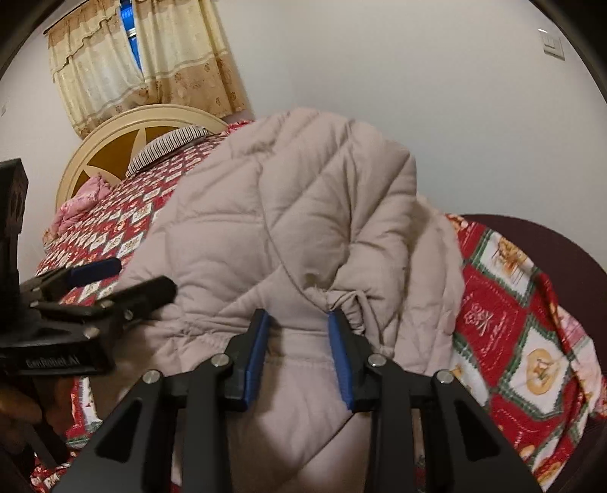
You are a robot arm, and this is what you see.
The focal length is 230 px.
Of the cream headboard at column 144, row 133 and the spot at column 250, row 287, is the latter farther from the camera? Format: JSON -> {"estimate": false}
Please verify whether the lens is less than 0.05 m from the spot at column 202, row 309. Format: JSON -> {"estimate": false}
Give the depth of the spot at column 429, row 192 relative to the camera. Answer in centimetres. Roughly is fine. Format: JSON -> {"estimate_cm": 107}
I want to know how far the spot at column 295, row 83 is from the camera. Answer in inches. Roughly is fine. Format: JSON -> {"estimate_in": 61}
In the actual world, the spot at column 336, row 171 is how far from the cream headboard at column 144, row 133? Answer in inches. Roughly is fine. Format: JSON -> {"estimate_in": 76}
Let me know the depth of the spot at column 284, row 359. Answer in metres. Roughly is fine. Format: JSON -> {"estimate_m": 0.11}
